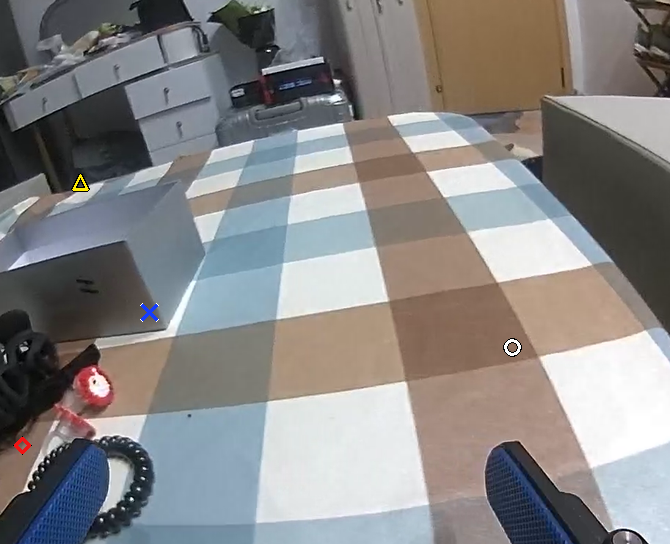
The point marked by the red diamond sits nineteen centimetres from the camera.
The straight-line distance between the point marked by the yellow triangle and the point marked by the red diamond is two hundred four centimetres.
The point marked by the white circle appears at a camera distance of twenty centimetres.
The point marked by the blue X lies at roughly twenty-six centimetres from the camera.
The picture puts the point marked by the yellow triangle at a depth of one hundred eighty-eight centimetres.
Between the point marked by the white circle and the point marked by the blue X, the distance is twenty-one centimetres.
